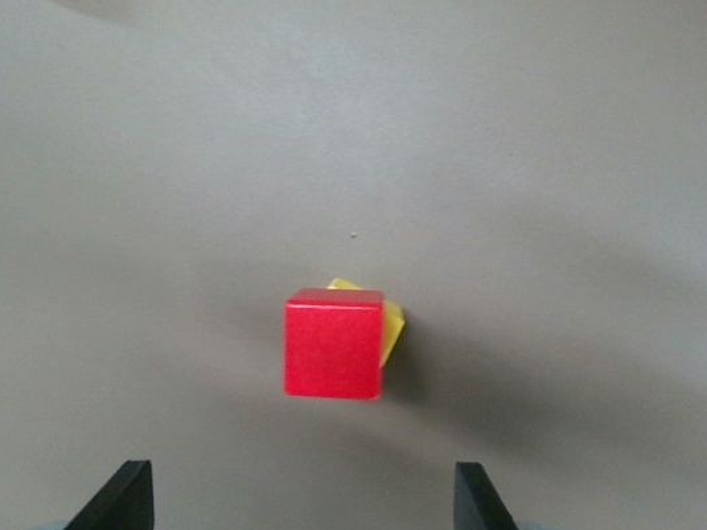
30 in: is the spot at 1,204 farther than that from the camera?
No
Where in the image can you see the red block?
333,342
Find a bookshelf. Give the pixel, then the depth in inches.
No bookshelf in this image
